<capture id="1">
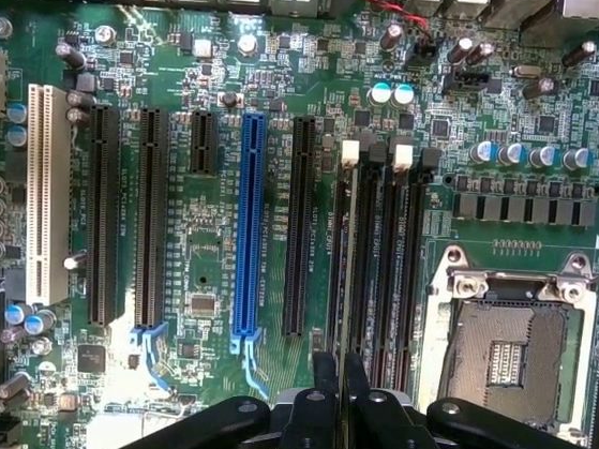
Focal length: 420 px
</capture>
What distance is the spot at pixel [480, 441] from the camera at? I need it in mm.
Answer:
89 millimetres.
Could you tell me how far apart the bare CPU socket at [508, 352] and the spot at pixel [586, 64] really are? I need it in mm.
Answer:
128 millimetres.
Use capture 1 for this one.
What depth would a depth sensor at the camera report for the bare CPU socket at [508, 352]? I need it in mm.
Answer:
182 millimetres.
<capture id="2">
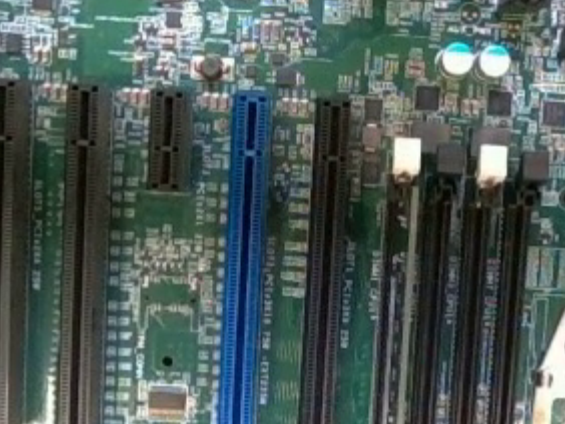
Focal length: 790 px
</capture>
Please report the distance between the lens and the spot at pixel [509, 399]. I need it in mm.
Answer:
201 millimetres.
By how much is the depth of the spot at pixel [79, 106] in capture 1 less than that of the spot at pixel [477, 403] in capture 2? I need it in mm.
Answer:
32 millimetres.
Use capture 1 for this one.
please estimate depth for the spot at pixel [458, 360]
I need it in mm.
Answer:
181 millimetres.
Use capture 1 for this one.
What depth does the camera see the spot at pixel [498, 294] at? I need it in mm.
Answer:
181 millimetres.
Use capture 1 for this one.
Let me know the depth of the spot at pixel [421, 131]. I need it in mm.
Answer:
179 millimetres.
